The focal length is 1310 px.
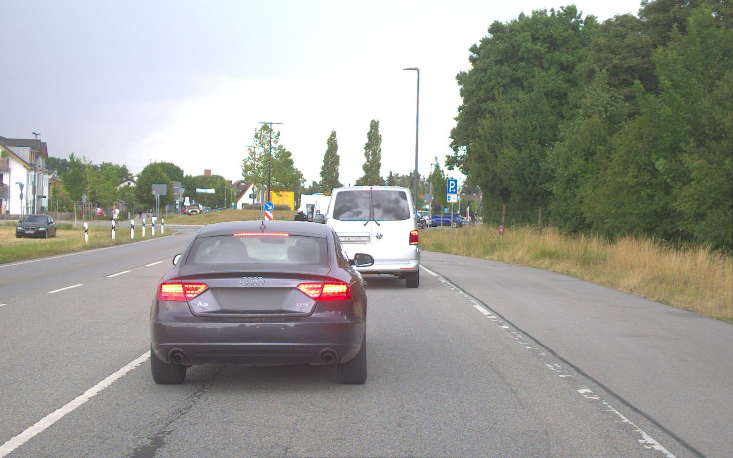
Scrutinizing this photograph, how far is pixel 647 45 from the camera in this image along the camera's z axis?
192 feet

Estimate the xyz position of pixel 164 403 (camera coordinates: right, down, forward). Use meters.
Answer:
(-1.56, 1.40, 10.25)

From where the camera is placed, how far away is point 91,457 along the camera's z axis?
8.02 metres

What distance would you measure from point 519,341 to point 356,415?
5.72m

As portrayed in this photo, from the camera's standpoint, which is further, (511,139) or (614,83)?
(511,139)

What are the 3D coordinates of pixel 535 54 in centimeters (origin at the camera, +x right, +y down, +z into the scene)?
(1020, -1005, 7772)

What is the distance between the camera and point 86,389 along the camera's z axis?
11.0m

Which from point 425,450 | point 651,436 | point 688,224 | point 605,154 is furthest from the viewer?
point 605,154

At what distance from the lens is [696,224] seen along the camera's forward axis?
37060 millimetres

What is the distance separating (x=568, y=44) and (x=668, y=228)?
140 ft

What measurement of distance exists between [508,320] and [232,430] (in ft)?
30.9

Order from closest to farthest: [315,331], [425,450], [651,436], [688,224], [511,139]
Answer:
[425,450]
[651,436]
[315,331]
[688,224]
[511,139]

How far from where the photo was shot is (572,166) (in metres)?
51.0

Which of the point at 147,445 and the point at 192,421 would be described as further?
the point at 192,421

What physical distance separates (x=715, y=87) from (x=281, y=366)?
3052cm

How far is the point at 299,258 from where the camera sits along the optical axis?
1062 cm

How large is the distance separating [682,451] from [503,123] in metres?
57.8

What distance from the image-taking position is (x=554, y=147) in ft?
194

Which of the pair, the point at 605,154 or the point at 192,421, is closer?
the point at 192,421

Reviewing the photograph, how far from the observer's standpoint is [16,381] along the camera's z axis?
453 inches

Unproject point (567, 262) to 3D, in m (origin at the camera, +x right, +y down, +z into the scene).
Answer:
(6.04, 1.12, 38.88)

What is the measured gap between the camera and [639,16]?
6059cm

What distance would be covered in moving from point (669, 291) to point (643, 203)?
14270mm
